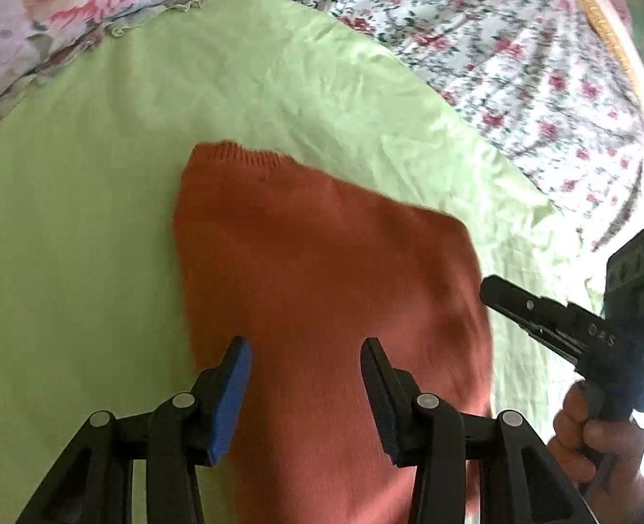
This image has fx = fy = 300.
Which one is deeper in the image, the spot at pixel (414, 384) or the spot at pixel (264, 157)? The spot at pixel (264, 157).
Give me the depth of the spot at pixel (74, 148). 14.4 centimetres.
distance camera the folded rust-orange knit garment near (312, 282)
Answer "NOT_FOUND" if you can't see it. 17.1 centimetres.
